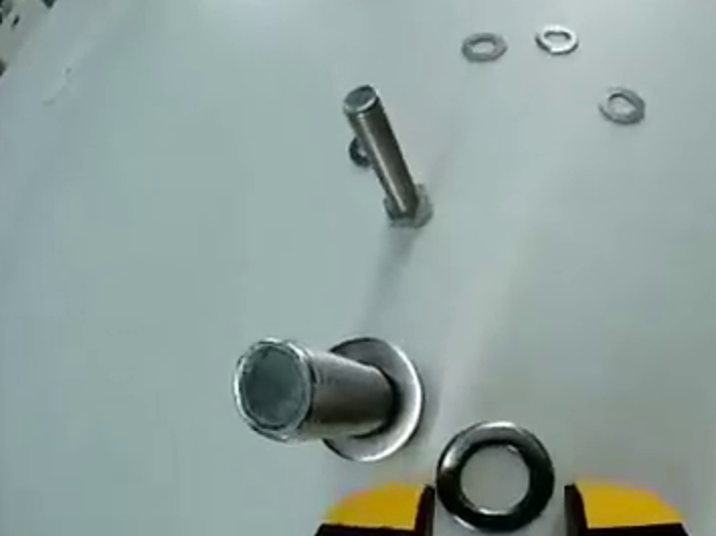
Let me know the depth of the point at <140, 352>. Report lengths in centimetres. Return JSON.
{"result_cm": 17.6}
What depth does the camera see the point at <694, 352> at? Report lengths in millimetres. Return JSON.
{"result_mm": 104}
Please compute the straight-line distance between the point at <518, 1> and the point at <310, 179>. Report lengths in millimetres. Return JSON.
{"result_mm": 136}
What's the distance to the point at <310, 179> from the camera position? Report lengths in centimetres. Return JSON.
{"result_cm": 17.2}
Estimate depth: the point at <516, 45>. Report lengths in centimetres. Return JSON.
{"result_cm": 16.6}
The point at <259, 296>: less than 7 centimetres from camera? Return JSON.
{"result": false}
